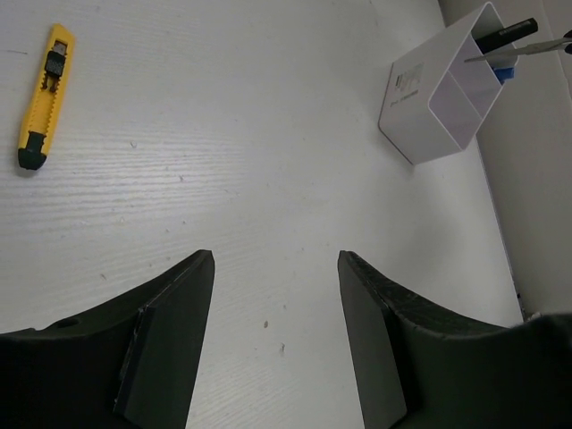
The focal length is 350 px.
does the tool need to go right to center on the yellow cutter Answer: No.
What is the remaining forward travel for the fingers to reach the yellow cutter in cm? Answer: Something like 11.2 cm.
